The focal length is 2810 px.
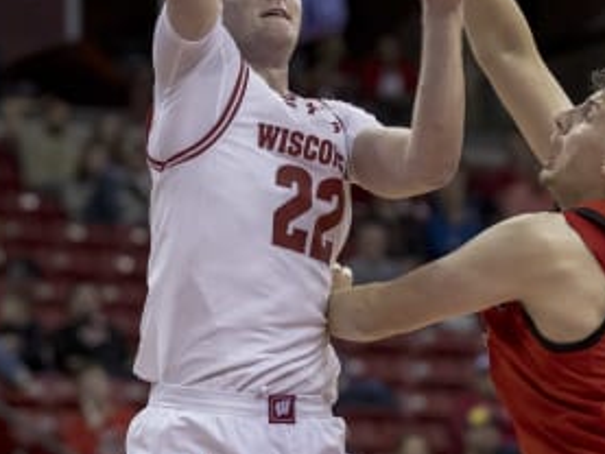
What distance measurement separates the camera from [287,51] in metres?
6.83

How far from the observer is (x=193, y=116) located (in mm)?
6553

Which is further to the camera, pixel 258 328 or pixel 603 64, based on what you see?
pixel 603 64

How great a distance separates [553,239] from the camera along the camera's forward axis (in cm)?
639

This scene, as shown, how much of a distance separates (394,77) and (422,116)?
54.4 feet

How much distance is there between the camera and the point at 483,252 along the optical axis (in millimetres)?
6364

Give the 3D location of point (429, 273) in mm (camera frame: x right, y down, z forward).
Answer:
(287, 106, 6394)

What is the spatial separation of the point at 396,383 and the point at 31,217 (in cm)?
313

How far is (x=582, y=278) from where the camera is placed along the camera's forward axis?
6.42 meters

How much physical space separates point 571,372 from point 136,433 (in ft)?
3.36

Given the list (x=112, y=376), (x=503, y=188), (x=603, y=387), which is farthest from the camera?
(x=503, y=188)

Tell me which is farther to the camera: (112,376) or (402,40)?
(402,40)

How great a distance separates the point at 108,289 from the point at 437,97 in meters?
12.3

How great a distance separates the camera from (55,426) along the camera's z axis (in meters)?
16.6

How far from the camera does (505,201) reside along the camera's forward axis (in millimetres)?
20575

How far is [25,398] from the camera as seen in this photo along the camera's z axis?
16696mm

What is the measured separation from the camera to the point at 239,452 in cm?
646

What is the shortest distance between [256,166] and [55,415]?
1029 cm

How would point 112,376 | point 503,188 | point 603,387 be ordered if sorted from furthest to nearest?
point 503,188 > point 112,376 > point 603,387

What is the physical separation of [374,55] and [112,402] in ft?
26.3

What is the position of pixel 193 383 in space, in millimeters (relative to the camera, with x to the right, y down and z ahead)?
(-254, 363, 6550)

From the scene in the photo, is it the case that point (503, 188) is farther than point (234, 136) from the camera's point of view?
Yes

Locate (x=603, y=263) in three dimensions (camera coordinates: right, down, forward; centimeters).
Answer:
(69, 8, 645)
